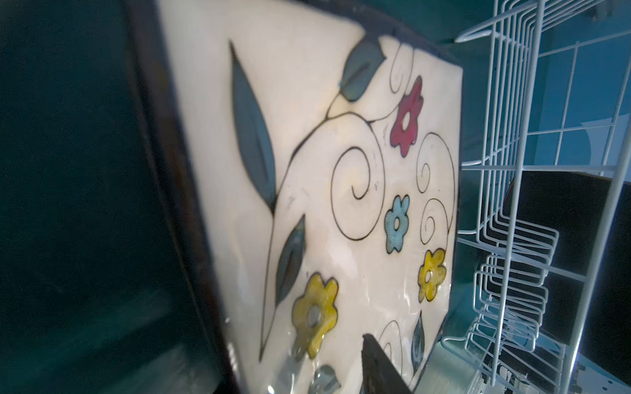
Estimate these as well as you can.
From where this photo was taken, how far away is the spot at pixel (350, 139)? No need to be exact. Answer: ~11cm
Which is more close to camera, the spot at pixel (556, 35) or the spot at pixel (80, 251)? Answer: the spot at pixel (80, 251)
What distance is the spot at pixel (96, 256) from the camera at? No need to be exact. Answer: ~6cm
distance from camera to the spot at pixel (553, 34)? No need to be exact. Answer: ~46cm
